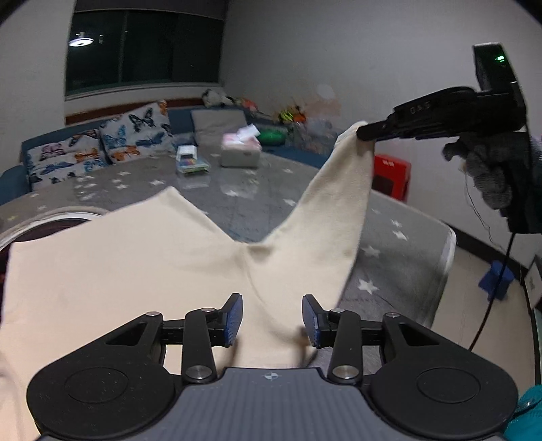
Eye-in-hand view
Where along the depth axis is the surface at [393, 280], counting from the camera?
Approximately 250 millimeters.
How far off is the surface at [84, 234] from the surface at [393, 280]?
Approximately 378 millimeters.
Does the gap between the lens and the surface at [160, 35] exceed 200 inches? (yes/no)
No.
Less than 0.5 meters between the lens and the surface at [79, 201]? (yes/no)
Yes.
